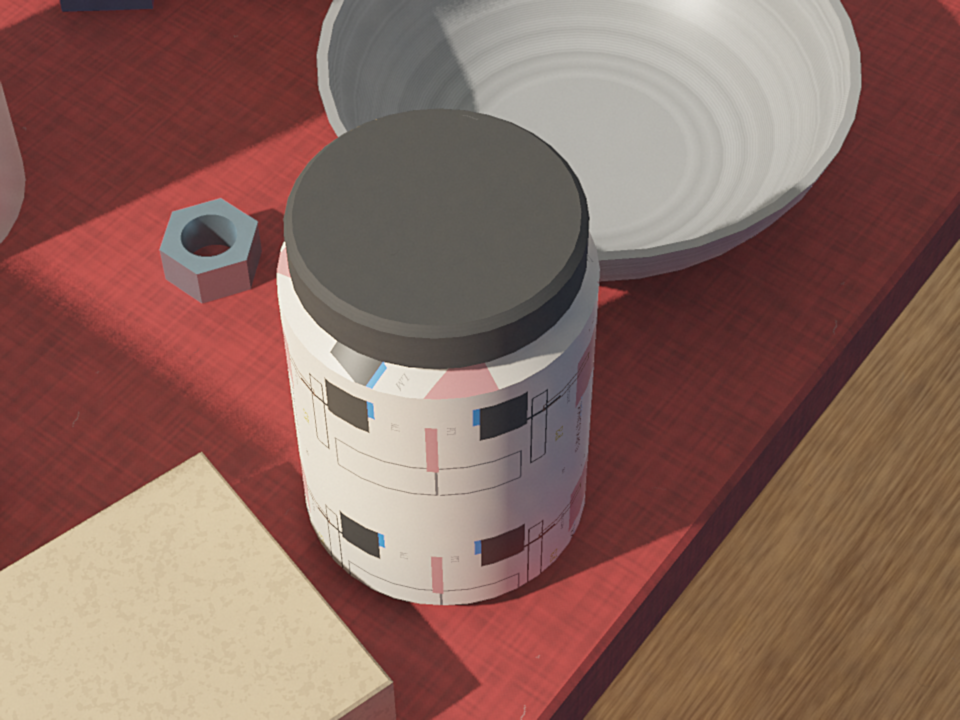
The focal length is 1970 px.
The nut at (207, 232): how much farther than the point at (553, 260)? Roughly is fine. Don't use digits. fifteen centimetres
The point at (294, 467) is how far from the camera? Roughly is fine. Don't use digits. fifty-four centimetres
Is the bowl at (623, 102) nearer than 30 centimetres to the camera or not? no
